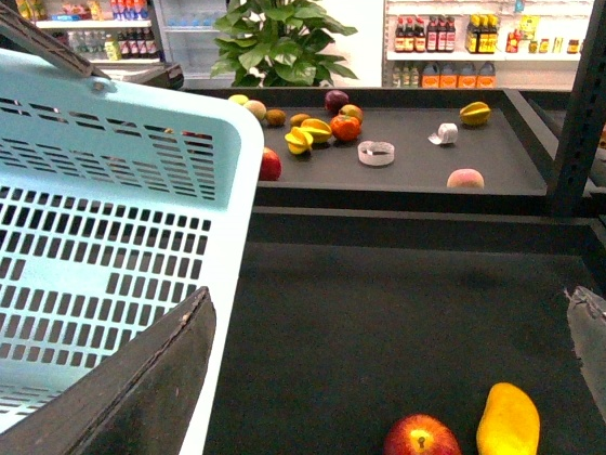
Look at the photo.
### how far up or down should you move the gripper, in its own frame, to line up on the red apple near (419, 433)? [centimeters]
down 36.4

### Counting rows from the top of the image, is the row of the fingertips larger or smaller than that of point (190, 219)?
larger

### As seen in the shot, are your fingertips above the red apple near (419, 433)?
yes

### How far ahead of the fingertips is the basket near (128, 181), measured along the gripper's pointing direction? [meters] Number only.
0.301

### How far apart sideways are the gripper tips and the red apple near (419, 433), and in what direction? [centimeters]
right 6.7

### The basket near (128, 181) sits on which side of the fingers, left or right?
left

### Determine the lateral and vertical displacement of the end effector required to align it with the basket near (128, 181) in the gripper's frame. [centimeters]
left 22.6, down 12.7

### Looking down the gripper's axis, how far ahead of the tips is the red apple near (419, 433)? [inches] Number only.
7.4

